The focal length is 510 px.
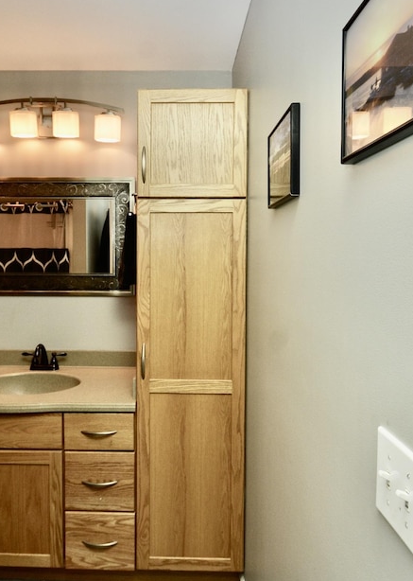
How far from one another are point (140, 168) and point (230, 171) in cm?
38

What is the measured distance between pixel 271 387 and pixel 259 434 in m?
0.32

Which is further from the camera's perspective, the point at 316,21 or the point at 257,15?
the point at 257,15

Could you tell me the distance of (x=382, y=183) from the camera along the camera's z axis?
0.76 m

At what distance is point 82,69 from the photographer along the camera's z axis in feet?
9.12

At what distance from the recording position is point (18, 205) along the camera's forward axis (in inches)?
109

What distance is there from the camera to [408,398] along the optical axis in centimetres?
67

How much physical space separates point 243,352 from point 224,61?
1.55 meters

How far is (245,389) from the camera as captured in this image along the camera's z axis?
2185mm

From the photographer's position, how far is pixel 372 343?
788 millimetres

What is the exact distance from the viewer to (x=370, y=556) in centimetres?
78

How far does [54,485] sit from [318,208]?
174cm

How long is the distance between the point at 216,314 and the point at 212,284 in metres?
0.13

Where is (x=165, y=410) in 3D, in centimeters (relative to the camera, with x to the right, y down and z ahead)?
(-18, 52, 218)

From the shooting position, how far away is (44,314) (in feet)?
9.23

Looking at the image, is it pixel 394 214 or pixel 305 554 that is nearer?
pixel 394 214

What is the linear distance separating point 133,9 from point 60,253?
4.10 feet

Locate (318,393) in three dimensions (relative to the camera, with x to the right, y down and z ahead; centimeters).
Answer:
(24, 22, 108)

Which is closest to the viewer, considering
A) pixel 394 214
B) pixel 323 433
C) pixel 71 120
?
pixel 394 214

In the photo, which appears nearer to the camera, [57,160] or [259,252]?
[259,252]

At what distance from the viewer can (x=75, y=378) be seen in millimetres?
2567

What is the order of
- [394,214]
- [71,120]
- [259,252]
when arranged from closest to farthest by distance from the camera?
1. [394,214]
2. [259,252]
3. [71,120]

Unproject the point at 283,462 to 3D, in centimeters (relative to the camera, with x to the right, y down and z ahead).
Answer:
(22, 48, 142)
